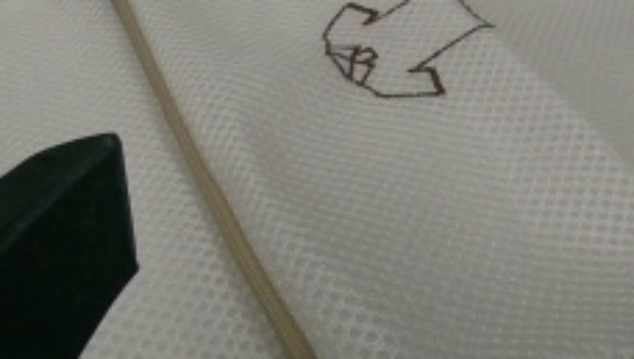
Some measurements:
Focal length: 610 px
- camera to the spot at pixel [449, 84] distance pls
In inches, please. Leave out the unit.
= 8.2
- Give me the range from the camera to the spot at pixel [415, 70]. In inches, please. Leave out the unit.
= 8.4
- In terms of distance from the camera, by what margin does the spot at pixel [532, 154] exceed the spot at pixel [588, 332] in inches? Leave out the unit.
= 1.5
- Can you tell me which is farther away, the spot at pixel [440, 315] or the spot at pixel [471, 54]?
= spot at pixel [471, 54]
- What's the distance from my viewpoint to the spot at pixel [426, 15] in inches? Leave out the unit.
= 9.0
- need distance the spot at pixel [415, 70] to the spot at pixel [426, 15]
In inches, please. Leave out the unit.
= 1.2
